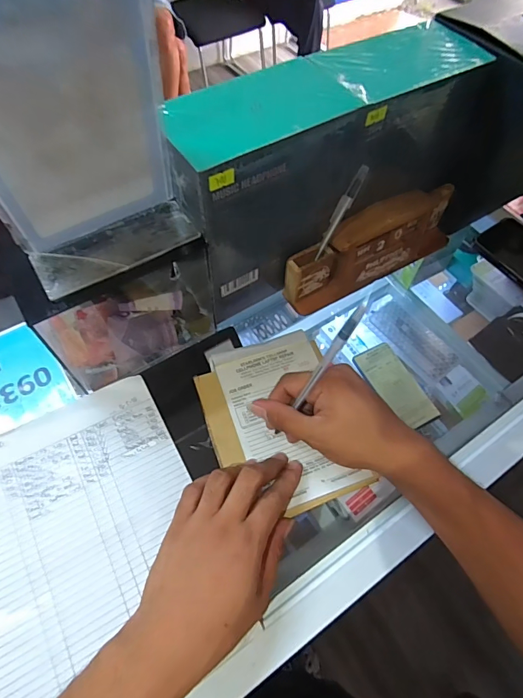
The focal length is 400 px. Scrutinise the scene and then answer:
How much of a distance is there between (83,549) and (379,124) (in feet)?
1.470

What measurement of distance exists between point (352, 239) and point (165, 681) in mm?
397

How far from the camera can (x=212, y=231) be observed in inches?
13.29

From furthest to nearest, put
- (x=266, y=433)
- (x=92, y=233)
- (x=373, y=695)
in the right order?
(x=373, y=695)
(x=266, y=433)
(x=92, y=233)

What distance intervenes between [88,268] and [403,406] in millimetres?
535

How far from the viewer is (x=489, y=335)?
2.351 ft

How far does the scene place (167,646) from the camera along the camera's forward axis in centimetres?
25.8

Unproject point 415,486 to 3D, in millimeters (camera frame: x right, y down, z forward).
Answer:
(126, 112, 328)

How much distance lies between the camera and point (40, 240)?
310 millimetres

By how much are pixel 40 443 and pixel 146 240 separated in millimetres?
208

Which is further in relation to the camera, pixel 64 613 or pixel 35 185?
pixel 64 613

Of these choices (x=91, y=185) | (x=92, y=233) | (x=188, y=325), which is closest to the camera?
(x=91, y=185)

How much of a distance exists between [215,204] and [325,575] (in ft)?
1.042

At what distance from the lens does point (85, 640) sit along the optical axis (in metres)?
0.302

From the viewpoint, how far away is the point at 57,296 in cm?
30.1

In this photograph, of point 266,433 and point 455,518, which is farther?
point 266,433

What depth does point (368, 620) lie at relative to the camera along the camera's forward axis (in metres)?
1.163

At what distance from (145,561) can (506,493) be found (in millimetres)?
1633

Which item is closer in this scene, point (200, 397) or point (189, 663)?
point (189, 663)

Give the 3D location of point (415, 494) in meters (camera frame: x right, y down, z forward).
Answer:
(0.127, 0.120, 0.334)

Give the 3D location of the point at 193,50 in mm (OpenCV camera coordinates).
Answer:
(-371, -1631, 2206)

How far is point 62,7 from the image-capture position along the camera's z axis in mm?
198

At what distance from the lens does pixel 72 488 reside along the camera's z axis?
1.165 ft
